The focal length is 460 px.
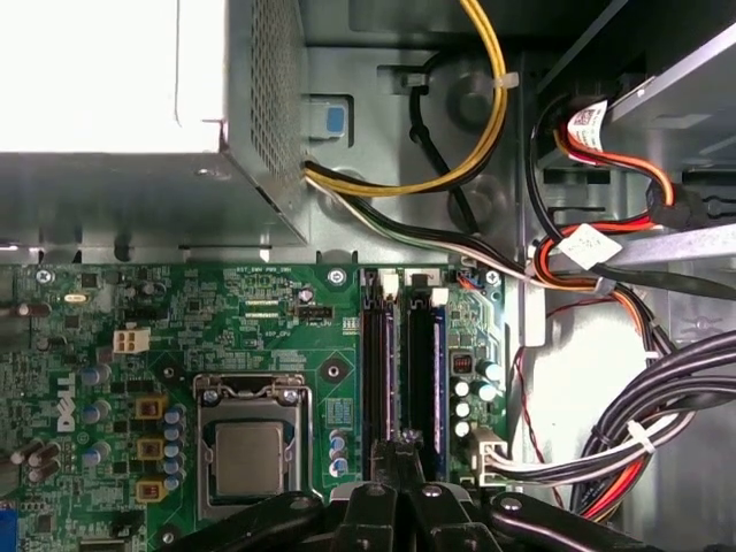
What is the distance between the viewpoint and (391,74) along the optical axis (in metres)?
0.226

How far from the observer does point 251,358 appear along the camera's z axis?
20.9 centimetres

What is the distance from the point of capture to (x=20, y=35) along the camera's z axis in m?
0.068

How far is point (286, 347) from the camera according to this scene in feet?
0.689

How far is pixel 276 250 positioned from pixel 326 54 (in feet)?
0.327

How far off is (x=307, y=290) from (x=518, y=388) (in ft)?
0.372

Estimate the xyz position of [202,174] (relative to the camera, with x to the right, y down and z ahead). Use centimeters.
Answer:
(-3.0, -2.0, 8.2)

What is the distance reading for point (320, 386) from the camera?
0.210 meters

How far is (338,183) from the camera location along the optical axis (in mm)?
192

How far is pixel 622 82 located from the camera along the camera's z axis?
151 millimetres

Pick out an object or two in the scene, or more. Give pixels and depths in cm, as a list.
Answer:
- ram [437,381]: 19.3 cm

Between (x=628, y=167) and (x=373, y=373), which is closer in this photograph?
(x=628, y=167)

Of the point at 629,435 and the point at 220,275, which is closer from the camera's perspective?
the point at 629,435

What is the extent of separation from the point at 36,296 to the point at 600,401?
277mm

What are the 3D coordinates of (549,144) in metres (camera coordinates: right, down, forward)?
(0.083, -0.062, 0.205)

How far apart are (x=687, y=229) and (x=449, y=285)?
0.098m

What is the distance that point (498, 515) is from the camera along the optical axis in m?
0.099

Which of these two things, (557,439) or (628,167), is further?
(557,439)
